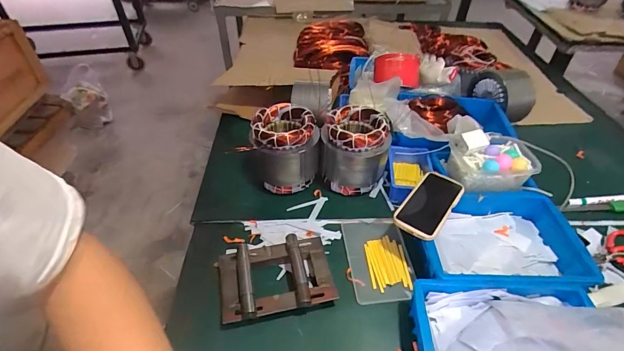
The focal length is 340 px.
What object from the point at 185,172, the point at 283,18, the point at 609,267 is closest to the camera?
the point at 609,267

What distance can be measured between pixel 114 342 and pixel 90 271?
0.069 m

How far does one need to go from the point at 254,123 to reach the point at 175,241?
126.6cm

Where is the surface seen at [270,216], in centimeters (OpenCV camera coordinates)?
(-9.1, 9.1, 75.8)

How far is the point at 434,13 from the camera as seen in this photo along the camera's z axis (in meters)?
1.653

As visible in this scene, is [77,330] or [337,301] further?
[337,301]

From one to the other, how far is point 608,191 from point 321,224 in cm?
71.2

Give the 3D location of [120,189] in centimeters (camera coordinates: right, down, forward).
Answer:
(-124.1, 9.3, 222.7)

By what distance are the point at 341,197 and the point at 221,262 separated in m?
0.306

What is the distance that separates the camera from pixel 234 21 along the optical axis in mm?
1690

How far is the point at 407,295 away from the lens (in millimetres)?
624

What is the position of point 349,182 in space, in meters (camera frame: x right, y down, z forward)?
(0.085, 0.015, 0.771)

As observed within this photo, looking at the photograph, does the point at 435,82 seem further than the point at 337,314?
Yes

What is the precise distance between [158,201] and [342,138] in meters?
1.560

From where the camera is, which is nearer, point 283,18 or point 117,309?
point 117,309

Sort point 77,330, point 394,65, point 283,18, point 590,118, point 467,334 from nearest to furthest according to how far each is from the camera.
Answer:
1. point 77,330
2. point 467,334
3. point 394,65
4. point 590,118
5. point 283,18

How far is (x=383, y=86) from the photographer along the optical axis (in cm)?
90.3

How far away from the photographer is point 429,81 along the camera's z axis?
1.003 meters

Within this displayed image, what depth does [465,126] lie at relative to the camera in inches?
30.92

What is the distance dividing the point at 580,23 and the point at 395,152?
1.211m

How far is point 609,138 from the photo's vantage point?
3.315 feet

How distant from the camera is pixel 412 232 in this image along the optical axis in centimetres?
61.4

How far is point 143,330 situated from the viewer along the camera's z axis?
32.1cm
